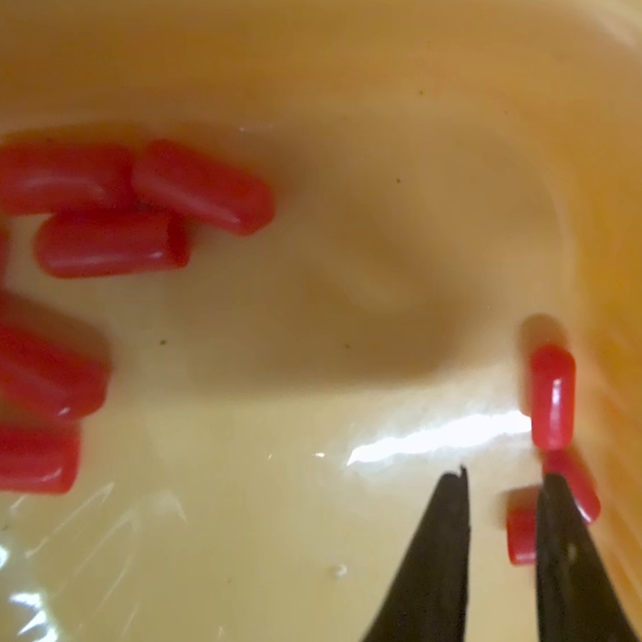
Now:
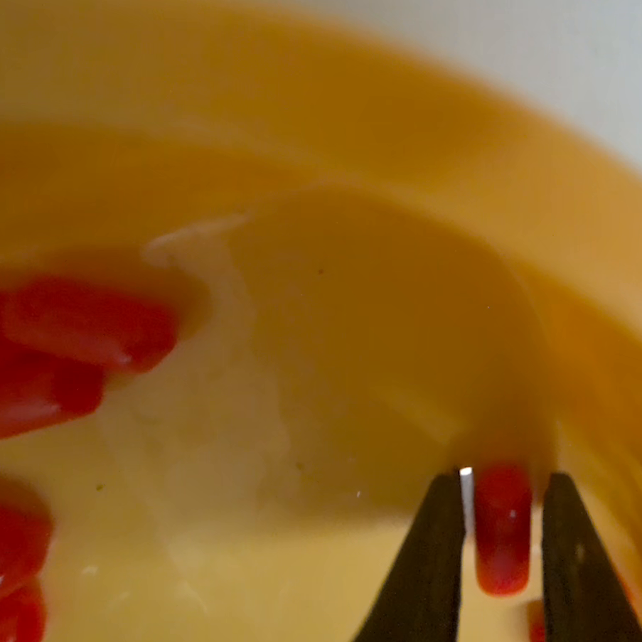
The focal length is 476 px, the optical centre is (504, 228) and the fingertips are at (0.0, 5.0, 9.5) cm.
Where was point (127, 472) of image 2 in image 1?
[193, 331]
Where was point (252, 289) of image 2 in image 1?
[340, 186]
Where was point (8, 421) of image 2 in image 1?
[104, 263]
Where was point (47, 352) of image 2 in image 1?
[163, 203]
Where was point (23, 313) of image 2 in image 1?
[149, 167]
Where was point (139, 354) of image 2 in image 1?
[246, 219]
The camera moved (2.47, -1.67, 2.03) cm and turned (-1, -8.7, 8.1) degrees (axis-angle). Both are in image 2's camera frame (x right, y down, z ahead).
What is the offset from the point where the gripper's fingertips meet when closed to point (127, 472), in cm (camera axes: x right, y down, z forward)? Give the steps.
Match in image 1: (193, 331)
Lens distortion: small
Without the rotation = (193, 331) rotated by (1, 8.7, -8.1) degrees = (303, 349)
Parallax in x = 303 - 127 = 176 px
Pixels from centre = 303 - 504 = -201 px
Depth = (focal length · move right - pixels from centre · move ahead) / parallax = (476 · 2.47 - (-201) · 2.03) / 176 = (1175.72 - (-408.03)) / 176 = 1583.75 / 176 = 9.0 cm
Right of the camera ≈ -7.2 cm
Down from the camera ≈ 4.3 cm
From the fingertips = (right, down, depth) - fingertips = (-7.2, 4.3, 9.0) - (0.0, 5.0, 9.5) = (-7.2, -0.7, -0.5) cm
Is that point where the fingertips would close? no
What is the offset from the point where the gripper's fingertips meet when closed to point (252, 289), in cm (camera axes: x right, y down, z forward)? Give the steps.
Match in image 1: (340, 186)
Lens distortion: small
Without the rotation = (340, 186) rotated by (1, 8.7, -8.1) degrees = (412, 197)
Parallax in x = 412 - 252 = 160 px
Pixels from centre = 412 - 504 = -92 px
Depth = (focal length · move right - pixels from centre · move ahead) / parallax = (476 · 2.47 - (-92) · 2.03) / 160 = (1175.72 - (-186.76)) / 160 = 1362.48 / 160 = 8.5 cm
Right of the camera = (x - centre x) · depth / focal length = (252 - 504) · 8.5 / 476 = -4.5 cm
Down from the camera = (y - centre y) · depth / focal length = (289 - 228) · 8.5 / 476 = 1.1 cm
From the fingertips = (right, down, depth) - fingertips = (-4.5, 1.1, 8.5) - (0.0, 5.0, 9.5) = (-4.5, -3.9, -1.0) cm
Is that point where the fingertips would close? no
